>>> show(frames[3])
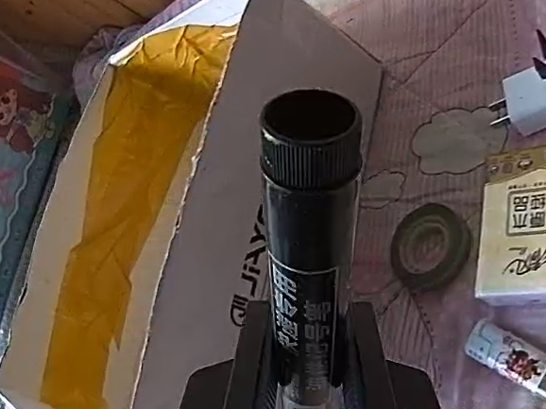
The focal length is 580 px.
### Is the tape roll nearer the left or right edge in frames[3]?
Right.

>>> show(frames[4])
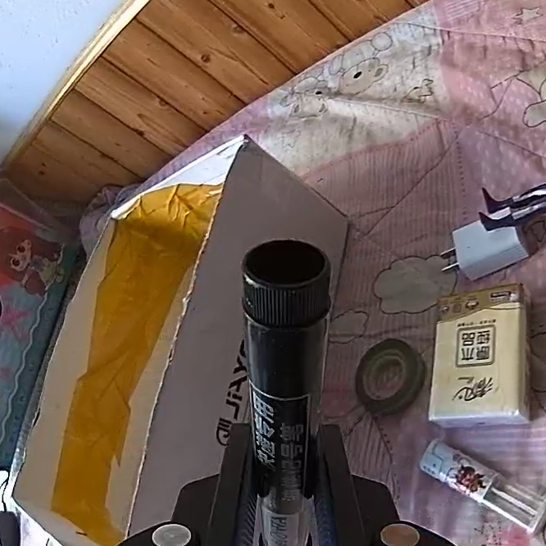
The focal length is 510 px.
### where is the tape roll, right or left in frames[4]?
Right.

